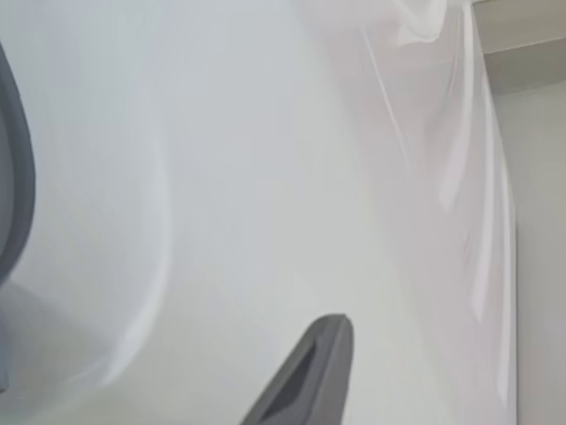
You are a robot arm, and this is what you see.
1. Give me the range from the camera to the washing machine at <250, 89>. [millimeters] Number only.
237
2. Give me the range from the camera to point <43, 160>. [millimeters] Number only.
313
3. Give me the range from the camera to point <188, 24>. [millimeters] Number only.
228
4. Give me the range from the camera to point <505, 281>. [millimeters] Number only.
542
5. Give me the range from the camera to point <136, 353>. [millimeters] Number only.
351
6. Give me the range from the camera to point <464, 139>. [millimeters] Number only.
440
